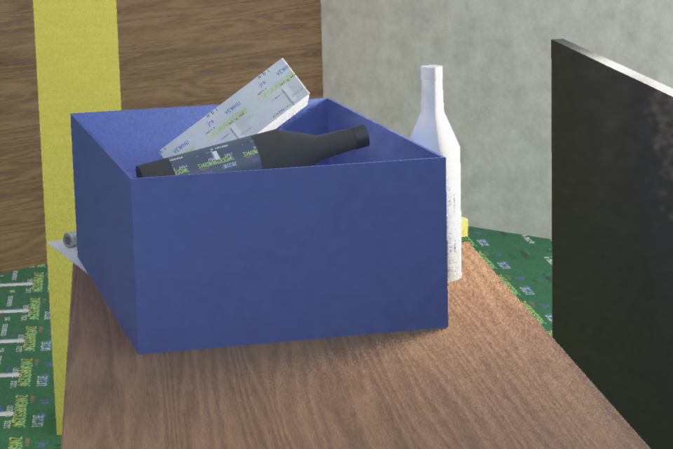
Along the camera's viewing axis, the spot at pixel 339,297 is 2.52 m out.
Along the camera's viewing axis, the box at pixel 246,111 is 2.70 m out.
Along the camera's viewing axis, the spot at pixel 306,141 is 2.58 m out.
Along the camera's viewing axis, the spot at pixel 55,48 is 4.11 m out.
